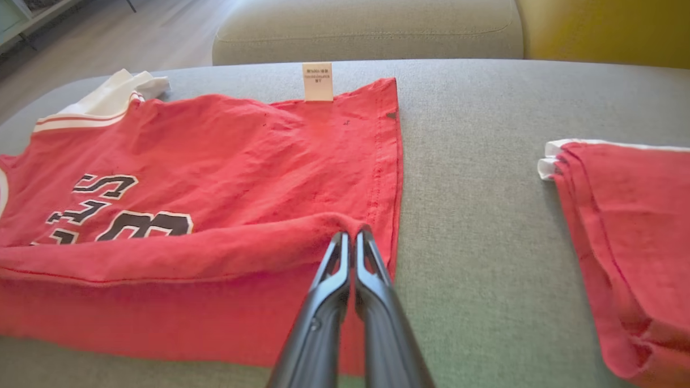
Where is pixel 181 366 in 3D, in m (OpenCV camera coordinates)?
(-0.093, 0.097, 0.150)

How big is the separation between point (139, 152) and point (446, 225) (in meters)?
0.269

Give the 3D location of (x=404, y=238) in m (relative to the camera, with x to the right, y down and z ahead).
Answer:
(0.037, 0.028, 0.172)

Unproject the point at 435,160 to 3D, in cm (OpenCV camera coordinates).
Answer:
(6.7, -2.4, 20.7)

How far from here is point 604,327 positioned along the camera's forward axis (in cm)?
12.1

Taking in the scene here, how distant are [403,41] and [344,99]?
0.272 m

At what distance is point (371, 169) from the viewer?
20.2 centimetres

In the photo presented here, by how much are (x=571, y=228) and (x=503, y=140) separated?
0.276 feet

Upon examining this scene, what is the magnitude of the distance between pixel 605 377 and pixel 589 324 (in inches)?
0.94

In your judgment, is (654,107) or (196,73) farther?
(196,73)

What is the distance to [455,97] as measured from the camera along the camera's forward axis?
25.7cm

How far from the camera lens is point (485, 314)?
140 mm

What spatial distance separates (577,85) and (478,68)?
0.289 ft

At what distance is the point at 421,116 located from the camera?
9.55 inches

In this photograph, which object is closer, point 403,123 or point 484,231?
point 484,231

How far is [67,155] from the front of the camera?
0.271 metres

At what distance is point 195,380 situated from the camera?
145 mm

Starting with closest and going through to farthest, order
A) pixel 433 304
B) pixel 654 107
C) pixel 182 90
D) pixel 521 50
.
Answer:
1. pixel 433 304
2. pixel 654 107
3. pixel 182 90
4. pixel 521 50

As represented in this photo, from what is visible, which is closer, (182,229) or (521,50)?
(182,229)

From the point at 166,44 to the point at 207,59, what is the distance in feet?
1.306

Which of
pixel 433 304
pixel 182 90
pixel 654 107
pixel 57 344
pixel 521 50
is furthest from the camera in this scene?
pixel 521 50

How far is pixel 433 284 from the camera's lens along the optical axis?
15.3 centimetres

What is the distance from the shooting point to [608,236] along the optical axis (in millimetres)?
129
